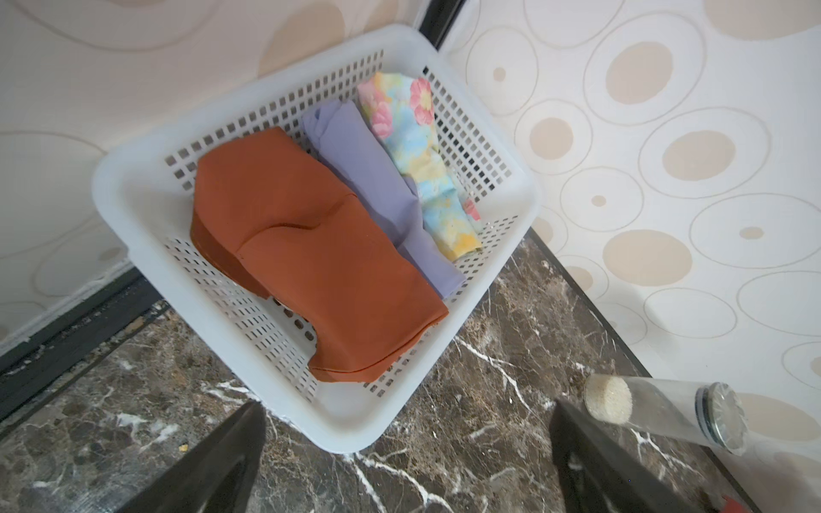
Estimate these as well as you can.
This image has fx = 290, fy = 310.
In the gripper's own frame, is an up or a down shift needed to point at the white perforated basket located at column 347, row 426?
Down.
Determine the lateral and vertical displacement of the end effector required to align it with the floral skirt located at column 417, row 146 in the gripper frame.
Right by 1.3 cm; up by 4.4 cm.
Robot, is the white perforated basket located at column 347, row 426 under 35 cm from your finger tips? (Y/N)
Y.
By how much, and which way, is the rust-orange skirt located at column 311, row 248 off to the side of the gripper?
Left by 7.6 cm.
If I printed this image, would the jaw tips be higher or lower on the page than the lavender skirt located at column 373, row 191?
Lower.
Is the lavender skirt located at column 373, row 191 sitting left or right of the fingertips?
Left.
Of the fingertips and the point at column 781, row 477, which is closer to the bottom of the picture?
The point at column 781, row 477.
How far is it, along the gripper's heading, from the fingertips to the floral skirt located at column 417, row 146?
28.5 cm.
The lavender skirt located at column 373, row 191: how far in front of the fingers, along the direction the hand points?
23.0 cm.
